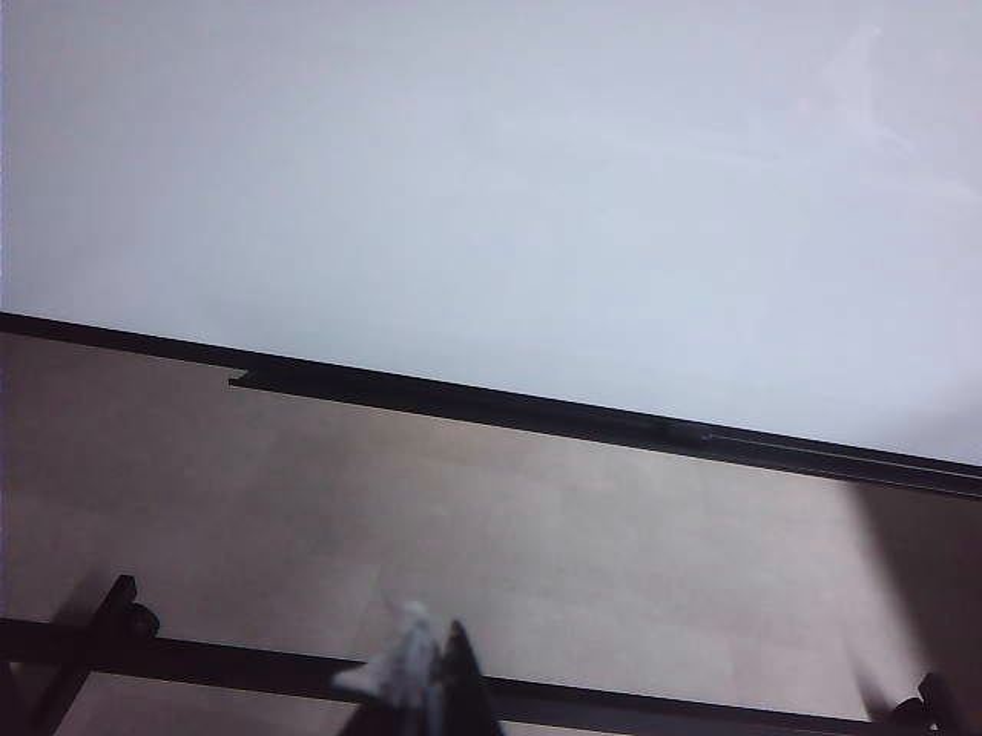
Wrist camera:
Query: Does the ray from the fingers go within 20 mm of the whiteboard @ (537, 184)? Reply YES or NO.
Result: NO.
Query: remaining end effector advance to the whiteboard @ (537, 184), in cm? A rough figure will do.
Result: 38 cm.
